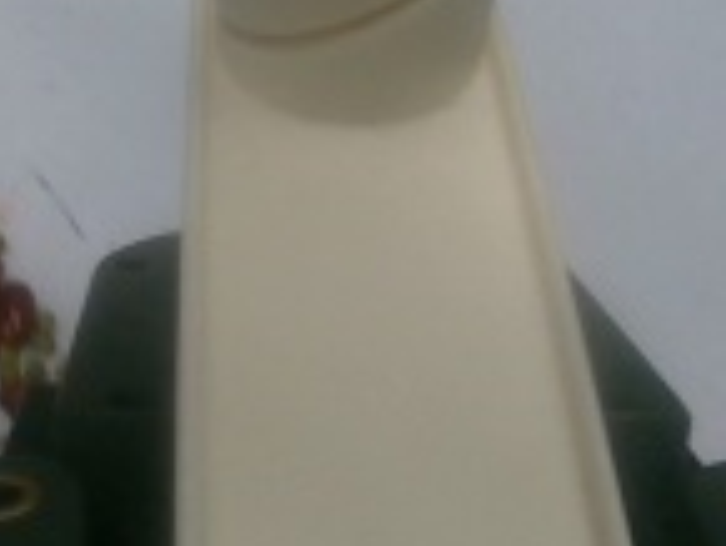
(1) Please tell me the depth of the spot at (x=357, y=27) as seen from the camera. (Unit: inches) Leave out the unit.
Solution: 3.8
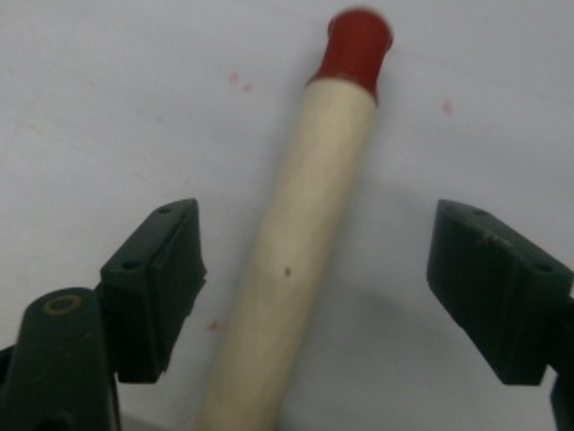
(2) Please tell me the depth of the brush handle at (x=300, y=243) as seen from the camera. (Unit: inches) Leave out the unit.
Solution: 4.3
